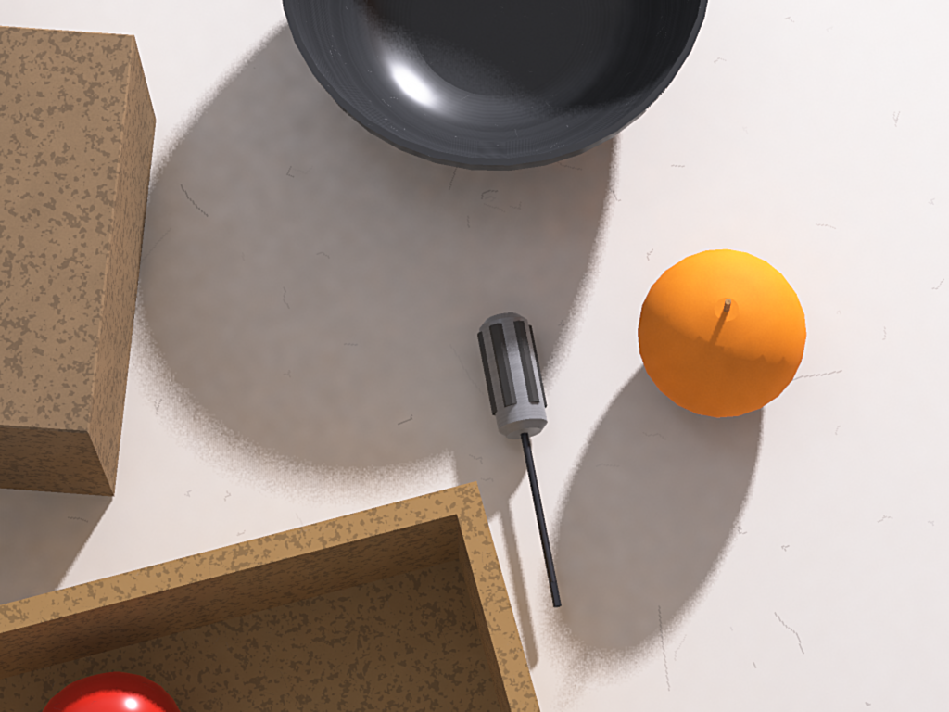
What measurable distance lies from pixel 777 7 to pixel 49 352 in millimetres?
357

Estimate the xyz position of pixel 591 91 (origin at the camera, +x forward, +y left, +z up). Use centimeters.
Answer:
(147.5, -4.9, 11.1)

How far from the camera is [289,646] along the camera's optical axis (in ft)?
4.638

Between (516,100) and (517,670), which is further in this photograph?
(516,100)

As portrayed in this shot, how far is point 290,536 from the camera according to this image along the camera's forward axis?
1353 millimetres

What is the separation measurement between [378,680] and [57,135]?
25.1 cm

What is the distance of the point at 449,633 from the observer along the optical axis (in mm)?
1415

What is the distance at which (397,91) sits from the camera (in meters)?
1.475

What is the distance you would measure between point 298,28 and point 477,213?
11.0cm

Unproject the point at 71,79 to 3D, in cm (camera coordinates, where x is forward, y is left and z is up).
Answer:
(138.8, 15.9, 10.9)

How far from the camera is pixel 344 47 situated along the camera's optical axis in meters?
1.470

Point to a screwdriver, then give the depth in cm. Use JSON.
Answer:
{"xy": [518, 401], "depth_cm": 142.4}

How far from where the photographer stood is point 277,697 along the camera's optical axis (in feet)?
4.618

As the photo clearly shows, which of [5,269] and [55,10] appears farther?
[55,10]

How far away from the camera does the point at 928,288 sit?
1.460 m

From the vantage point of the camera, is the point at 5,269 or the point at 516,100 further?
the point at 516,100

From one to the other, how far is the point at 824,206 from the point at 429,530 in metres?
0.233

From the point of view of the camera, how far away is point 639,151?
1479mm
